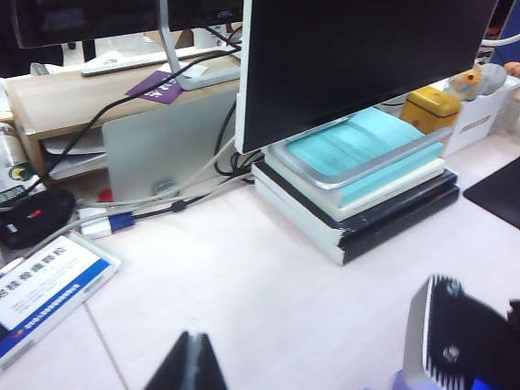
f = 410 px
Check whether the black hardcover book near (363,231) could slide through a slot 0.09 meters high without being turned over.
yes

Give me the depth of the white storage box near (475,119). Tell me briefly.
Around 0.842 meters.

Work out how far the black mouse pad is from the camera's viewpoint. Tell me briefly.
That's 0.760 meters.

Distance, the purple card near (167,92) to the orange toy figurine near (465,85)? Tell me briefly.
Around 0.553 meters.

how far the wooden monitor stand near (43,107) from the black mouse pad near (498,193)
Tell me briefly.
Best guess: 0.802 meters.

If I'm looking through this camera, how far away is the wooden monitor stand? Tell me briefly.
Around 0.663 meters.

